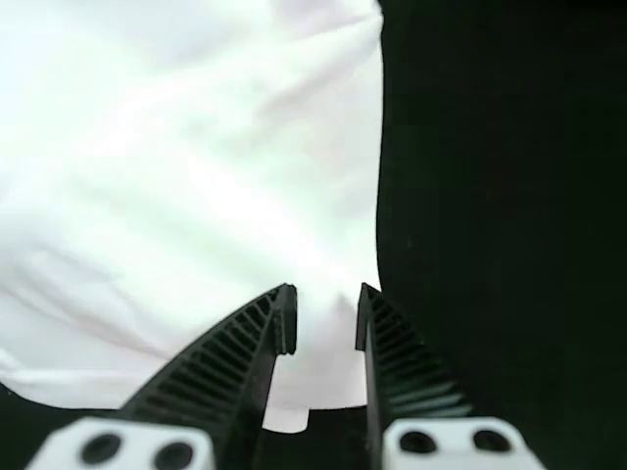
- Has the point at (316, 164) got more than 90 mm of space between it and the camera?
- Yes
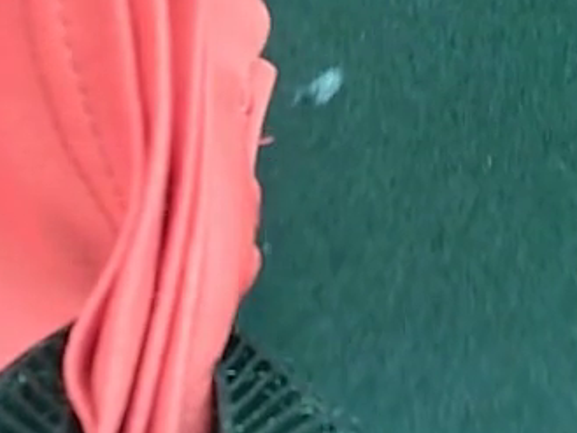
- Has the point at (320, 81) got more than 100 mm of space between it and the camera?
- Yes
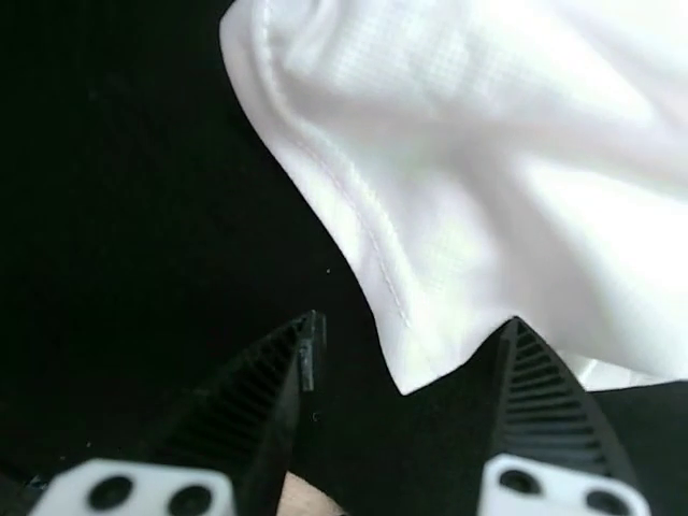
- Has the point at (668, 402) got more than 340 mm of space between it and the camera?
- No
